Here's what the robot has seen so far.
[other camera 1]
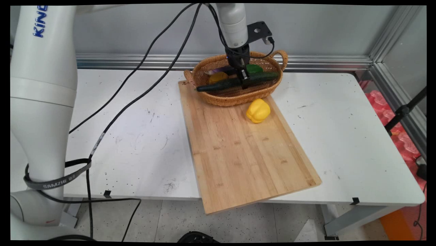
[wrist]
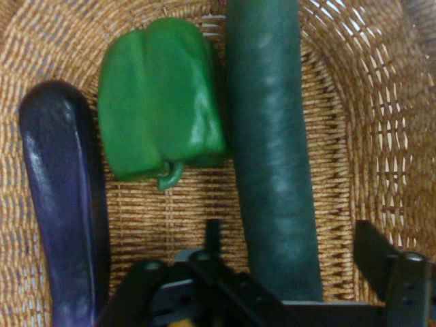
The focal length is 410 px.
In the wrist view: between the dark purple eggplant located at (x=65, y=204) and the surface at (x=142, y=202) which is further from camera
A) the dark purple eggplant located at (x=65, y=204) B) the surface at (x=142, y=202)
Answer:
B
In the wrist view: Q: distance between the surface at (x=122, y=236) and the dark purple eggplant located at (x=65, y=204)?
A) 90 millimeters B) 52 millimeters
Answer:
B
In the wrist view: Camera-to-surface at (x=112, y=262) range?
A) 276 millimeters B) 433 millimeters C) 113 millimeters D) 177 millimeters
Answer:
A
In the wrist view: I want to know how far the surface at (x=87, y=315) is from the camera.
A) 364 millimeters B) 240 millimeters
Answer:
B
